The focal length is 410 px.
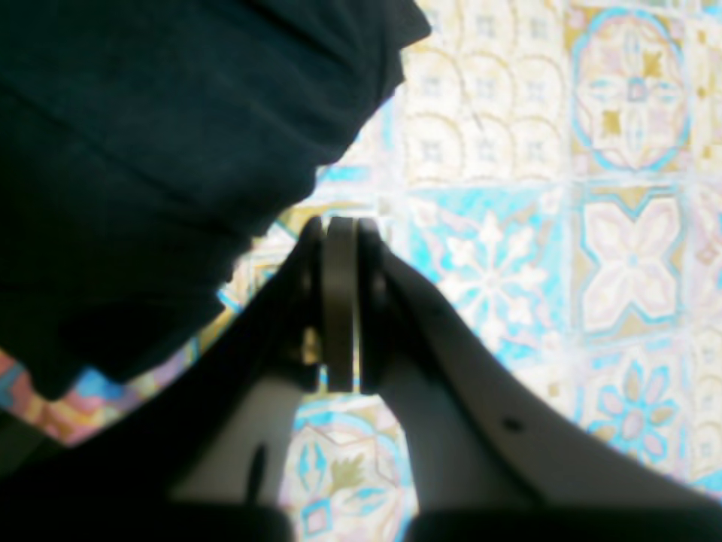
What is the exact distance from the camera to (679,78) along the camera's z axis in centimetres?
23.9

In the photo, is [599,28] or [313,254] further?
[599,28]

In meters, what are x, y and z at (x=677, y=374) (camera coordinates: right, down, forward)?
(0.187, 0.061, 0.249)

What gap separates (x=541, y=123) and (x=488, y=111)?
0.031 metres

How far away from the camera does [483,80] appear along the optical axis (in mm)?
192

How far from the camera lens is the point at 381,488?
18.3 cm

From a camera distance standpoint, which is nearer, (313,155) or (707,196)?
(313,155)

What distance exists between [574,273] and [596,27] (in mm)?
127

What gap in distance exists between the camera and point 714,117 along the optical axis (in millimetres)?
252

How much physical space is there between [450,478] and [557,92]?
20.4 cm

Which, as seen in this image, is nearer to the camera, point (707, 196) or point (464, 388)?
point (464, 388)

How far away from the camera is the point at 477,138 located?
192mm

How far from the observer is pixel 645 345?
238 mm

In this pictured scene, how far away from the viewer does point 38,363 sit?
5.23 inches

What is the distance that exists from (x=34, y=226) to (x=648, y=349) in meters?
0.297

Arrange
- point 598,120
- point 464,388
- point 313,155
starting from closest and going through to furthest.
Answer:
point 464,388, point 313,155, point 598,120

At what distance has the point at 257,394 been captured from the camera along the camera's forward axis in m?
0.066

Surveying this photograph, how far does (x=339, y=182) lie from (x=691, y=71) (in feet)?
0.742

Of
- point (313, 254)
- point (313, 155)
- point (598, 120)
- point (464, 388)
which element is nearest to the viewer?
point (464, 388)

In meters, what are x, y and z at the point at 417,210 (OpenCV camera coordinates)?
(0.024, -0.027, 0.183)

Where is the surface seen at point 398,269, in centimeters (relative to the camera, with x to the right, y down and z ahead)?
(0.8, 0.0, 9.4)

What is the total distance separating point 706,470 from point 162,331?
1.083 feet

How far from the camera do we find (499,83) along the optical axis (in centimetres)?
19.5
